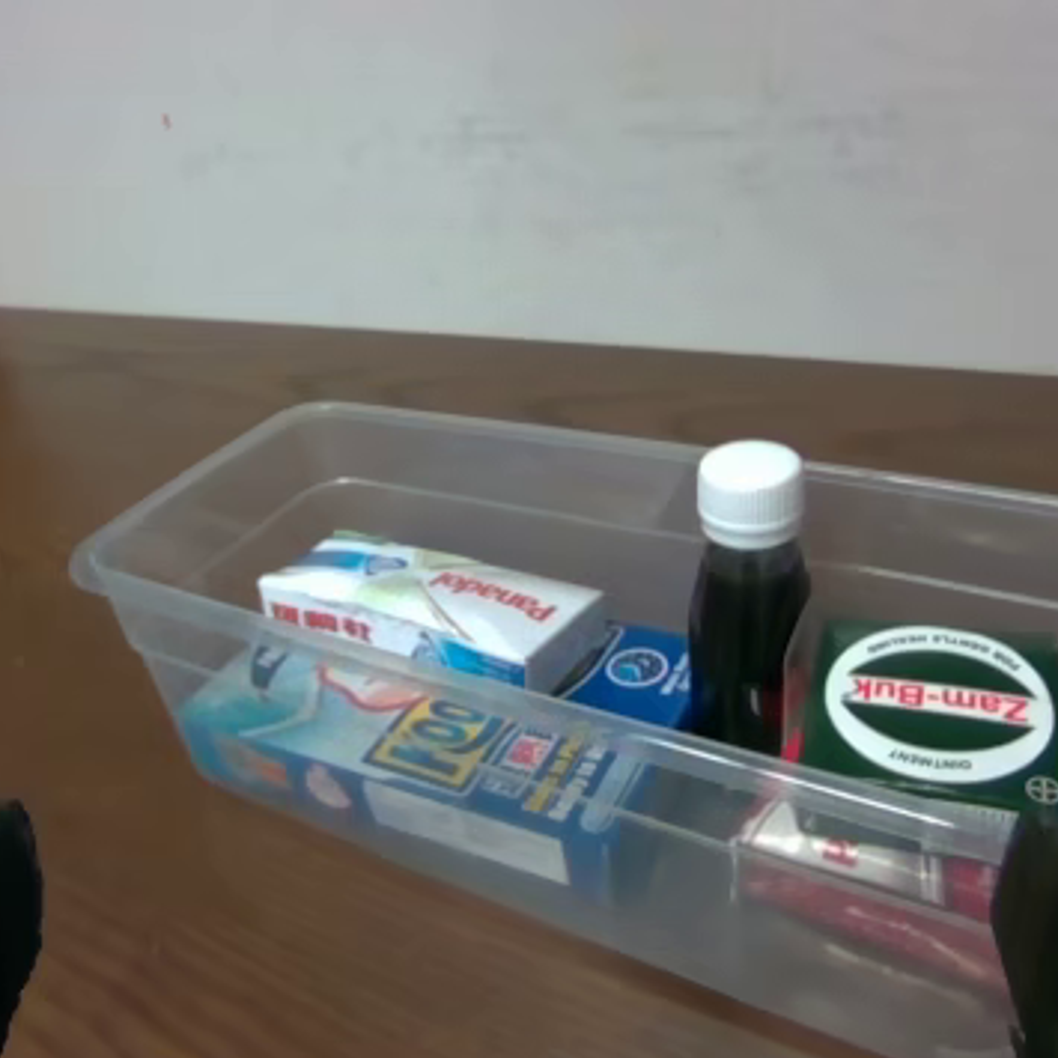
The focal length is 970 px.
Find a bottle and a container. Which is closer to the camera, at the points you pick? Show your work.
Bottle: at (752, 576), depth ≈ 27.8 cm
Container: at (546, 502), depth ≈ 36.1 cm
Depths: 27.8 < 36.1
Closer to the camera: bottle
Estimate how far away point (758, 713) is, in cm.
29.4
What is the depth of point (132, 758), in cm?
37.6
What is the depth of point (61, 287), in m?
0.927
